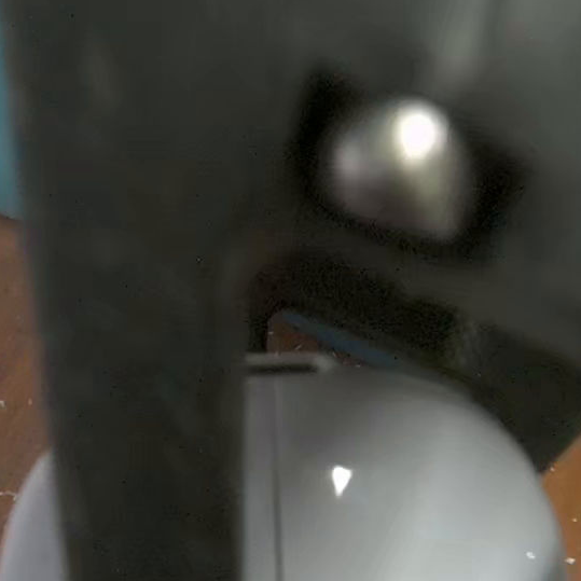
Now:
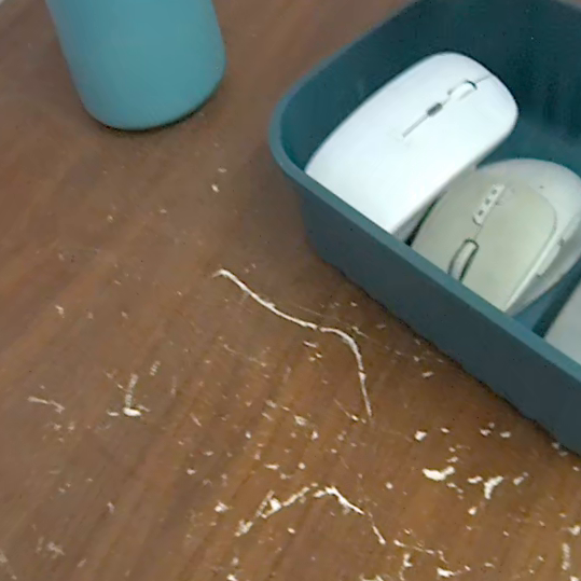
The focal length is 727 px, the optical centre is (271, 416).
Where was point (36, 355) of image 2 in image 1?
out of view
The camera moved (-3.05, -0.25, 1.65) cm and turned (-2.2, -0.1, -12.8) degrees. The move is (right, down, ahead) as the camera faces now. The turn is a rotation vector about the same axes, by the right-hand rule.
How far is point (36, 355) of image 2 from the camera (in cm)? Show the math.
Match in image 1: out of view, so can't triangulate
Depth by eye ≈ 38.4 cm
